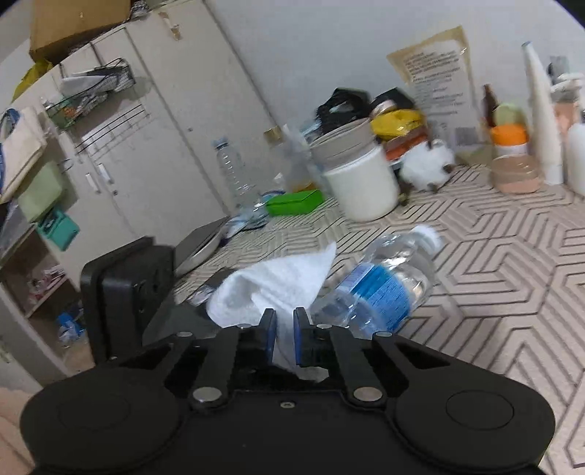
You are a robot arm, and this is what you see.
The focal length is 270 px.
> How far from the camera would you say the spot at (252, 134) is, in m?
1.063m.
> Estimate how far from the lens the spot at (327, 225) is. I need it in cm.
43.3cm.
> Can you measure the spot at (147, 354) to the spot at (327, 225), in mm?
383mm.
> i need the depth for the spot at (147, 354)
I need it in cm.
7.4cm.
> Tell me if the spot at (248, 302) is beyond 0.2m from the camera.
No.
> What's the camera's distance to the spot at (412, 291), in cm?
17.2cm.
